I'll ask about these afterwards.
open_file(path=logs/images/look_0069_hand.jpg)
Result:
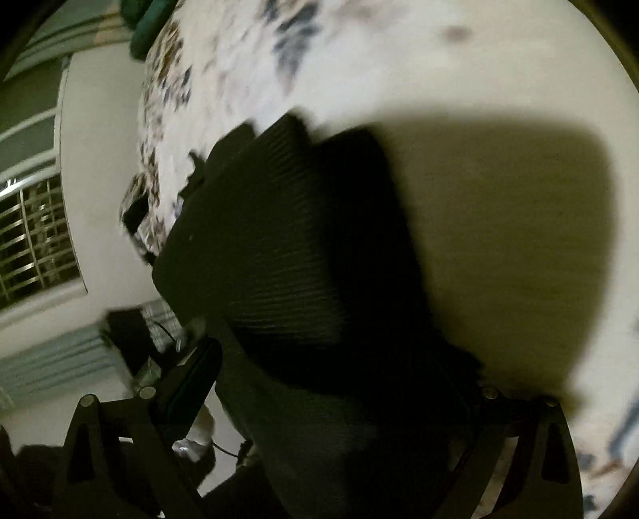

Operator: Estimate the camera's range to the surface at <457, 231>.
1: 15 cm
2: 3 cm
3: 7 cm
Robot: 3: 7 cm
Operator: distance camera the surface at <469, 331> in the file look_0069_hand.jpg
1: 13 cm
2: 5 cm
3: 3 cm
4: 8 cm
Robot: 4: 8 cm
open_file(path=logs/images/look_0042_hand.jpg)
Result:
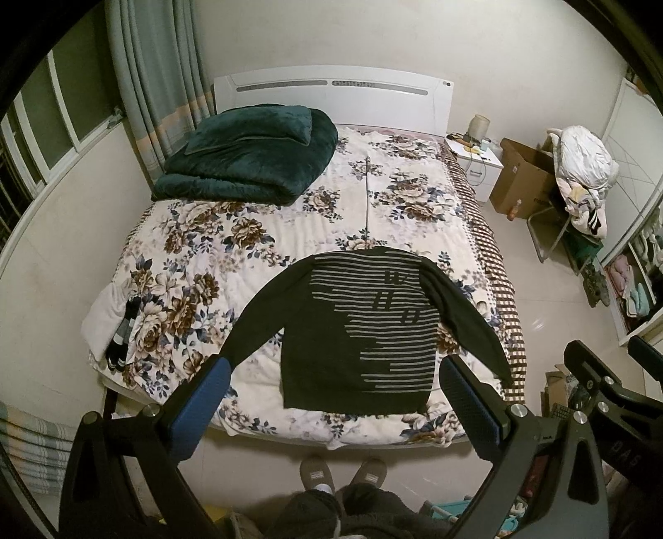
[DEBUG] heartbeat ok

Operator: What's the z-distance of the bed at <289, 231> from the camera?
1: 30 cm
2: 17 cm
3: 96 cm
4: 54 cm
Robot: 3: 96 cm
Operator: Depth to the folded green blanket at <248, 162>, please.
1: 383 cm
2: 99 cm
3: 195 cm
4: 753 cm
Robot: 2: 99 cm
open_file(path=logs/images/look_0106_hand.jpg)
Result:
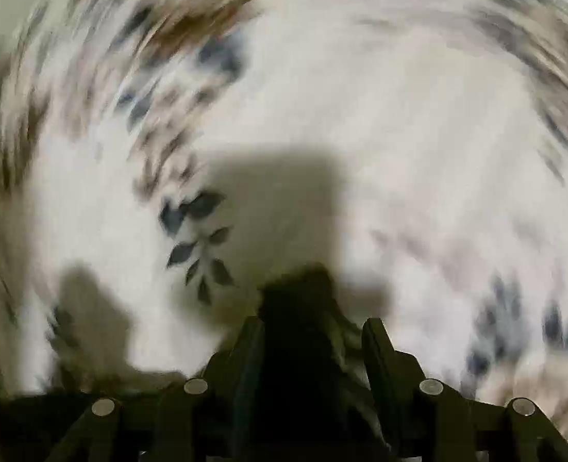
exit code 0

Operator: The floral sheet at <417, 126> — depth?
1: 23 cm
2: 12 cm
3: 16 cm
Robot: 3: 16 cm
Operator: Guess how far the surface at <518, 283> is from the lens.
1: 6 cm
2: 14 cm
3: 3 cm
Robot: 2: 14 cm
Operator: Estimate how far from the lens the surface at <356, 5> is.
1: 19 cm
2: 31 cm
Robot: 1: 19 cm
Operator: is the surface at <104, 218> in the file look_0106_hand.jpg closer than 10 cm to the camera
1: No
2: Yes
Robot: 1: No
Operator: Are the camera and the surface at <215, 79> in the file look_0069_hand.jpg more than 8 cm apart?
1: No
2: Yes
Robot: 2: Yes
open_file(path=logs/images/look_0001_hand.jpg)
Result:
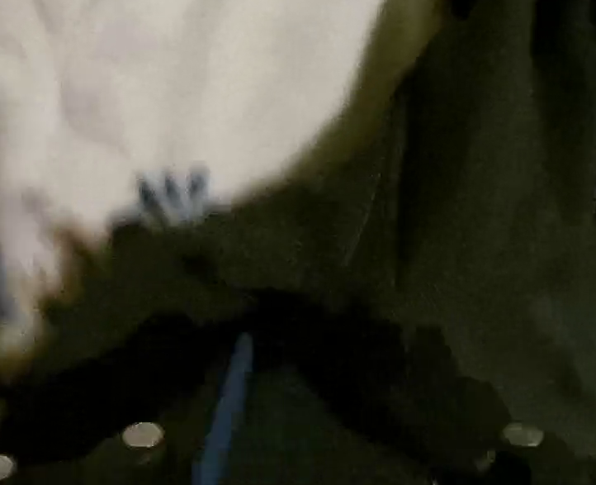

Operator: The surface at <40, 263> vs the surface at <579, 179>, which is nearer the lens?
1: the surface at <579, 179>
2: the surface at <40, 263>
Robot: 2: the surface at <40, 263>
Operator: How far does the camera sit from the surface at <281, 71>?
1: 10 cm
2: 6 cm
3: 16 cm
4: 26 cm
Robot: 3: 16 cm
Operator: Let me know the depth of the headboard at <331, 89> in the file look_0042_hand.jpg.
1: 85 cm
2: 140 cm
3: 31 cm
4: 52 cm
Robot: 2: 140 cm
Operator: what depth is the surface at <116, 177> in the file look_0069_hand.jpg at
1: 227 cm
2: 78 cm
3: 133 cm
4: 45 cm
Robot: 2: 78 cm
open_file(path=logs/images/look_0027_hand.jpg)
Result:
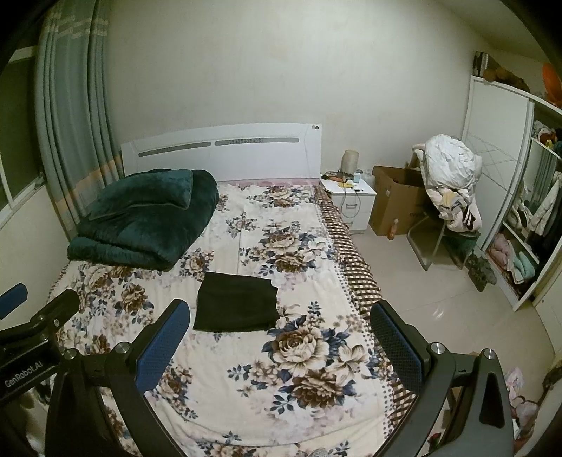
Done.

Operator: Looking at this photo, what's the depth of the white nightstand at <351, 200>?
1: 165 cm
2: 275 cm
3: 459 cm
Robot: 1: 165 cm
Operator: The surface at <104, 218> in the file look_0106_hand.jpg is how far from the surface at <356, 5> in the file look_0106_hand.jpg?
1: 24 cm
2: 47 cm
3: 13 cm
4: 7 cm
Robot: 1: 24 cm
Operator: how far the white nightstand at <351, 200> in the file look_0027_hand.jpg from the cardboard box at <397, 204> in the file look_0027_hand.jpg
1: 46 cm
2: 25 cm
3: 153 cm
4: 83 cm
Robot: 1: 46 cm
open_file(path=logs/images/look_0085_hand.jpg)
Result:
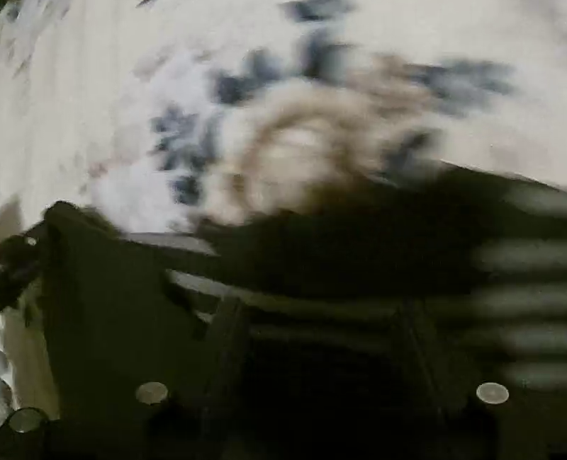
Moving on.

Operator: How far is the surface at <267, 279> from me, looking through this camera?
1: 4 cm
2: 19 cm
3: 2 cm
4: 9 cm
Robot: 2: 19 cm
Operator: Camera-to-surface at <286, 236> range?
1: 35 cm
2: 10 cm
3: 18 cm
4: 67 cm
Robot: 3: 18 cm
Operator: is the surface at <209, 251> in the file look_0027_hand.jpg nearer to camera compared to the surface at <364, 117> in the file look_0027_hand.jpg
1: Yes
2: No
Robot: 1: Yes
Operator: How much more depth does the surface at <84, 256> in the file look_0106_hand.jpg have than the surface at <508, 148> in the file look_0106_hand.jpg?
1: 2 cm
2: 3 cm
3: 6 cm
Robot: 3: 6 cm
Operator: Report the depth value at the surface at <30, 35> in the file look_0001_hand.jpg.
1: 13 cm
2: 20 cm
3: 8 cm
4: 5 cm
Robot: 1: 13 cm
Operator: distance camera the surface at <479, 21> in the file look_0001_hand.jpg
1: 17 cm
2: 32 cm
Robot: 1: 17 cm
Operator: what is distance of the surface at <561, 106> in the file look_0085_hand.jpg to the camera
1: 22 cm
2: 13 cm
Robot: 2: 13 cm
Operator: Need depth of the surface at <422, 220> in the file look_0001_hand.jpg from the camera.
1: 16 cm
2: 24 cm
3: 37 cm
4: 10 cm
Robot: 1: 16 cm
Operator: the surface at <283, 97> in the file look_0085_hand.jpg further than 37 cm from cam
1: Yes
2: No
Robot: 2: No
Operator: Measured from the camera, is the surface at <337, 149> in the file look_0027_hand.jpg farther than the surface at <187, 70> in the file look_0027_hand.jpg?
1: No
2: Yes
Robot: 2: Yes
